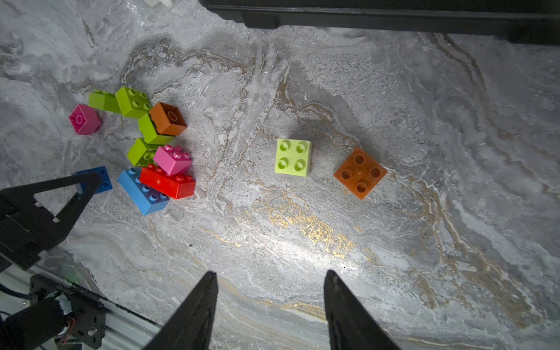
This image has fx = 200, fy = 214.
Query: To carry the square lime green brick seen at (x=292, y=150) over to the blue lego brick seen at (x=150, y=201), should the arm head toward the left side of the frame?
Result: yes
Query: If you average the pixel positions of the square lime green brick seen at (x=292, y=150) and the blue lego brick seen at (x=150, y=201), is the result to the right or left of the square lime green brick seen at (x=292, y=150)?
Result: left
